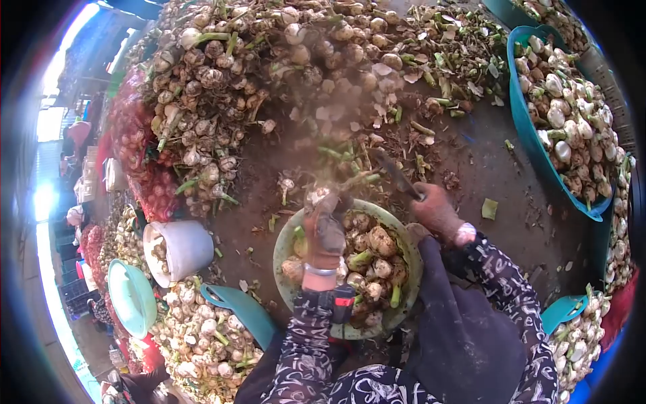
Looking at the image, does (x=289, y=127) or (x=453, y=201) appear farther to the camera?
(x=289, y=127)

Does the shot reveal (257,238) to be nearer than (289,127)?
No

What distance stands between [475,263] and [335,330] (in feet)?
1.246

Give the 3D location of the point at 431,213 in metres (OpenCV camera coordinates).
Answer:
(0.170, -0.002, 0.316)

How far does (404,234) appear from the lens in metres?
0.407

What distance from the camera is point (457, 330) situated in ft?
0.483

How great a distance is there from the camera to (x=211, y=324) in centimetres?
45.4

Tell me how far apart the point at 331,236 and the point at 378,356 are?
534 mm

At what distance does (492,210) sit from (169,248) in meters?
0.969

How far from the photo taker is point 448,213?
31.2 centimetres

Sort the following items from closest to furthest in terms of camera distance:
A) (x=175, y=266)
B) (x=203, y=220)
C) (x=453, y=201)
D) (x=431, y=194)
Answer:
(x=431, y=194) < (x=453, y=201) < (x=175, y=266) < (x=203, y=220)

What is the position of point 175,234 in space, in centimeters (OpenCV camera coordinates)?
(-52.0, 6.8, 56.3)

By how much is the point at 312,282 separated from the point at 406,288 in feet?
0.770

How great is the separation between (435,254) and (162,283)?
0.856 m

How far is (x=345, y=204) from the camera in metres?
0.359

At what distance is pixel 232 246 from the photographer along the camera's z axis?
70.9 centimetres

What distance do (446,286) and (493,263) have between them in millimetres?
139

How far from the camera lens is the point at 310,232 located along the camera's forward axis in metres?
0.319

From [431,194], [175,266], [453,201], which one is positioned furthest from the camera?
[175,266]

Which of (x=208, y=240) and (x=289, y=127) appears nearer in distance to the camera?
(x=289, y=127)

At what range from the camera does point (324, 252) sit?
12.98 inches

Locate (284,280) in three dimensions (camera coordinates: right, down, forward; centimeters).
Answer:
(-11.6, 17.4, 52.3)

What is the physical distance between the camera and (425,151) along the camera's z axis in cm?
47.2
